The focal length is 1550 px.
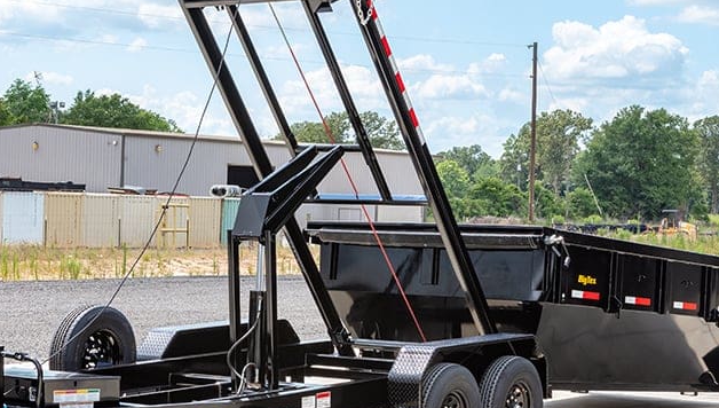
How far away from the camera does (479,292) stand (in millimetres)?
11113

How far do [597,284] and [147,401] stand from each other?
14.1 feet

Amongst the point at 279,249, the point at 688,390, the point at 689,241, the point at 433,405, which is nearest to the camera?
the point at 433,405

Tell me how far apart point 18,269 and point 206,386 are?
28036mm

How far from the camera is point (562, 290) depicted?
38.8 ft

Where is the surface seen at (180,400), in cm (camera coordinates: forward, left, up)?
(987, 115, -126)

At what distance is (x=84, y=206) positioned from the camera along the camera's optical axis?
51.9m

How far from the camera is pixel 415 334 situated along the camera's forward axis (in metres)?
12.8

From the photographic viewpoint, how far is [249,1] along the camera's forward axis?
1019cm

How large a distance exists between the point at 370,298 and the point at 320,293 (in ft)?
3.84

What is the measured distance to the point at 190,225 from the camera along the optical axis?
55.4 meters

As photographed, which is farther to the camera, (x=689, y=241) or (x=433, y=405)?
(x=689, y=241)

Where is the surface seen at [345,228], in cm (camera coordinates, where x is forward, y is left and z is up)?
(1282, 12, -20)

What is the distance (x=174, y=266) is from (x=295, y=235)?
32716 mm

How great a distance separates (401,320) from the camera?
1284 cm

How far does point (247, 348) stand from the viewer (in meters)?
9.98

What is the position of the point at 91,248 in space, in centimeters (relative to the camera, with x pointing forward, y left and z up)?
(5120, 890, -145)

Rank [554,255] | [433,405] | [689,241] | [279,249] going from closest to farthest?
[433,405], [554,255], [279,249], [689,241]

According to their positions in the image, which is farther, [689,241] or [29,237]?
[689,241]

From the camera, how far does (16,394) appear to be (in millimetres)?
8382

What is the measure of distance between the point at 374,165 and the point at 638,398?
225 inches

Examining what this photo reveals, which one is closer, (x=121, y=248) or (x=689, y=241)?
(x=121, y=248)

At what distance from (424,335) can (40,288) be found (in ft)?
63.8
